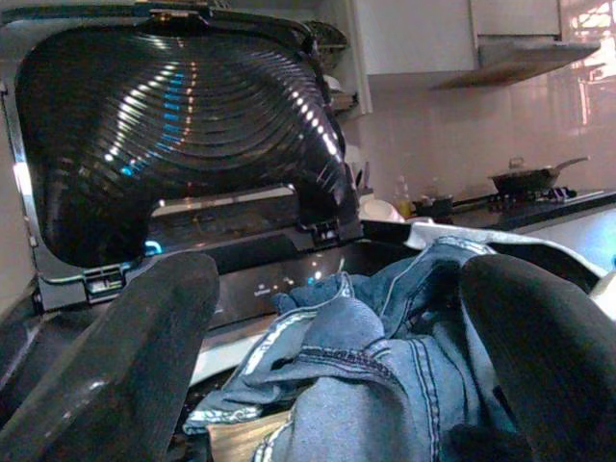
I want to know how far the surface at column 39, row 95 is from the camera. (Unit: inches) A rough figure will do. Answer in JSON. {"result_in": 19}
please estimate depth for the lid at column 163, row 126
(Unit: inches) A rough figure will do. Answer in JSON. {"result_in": 20}
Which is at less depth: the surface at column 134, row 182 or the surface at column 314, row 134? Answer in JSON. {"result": "surface at column 134, row 182"}
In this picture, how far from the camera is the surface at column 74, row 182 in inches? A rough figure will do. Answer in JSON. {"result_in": 18}
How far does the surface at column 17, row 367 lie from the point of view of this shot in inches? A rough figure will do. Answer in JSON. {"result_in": 13}
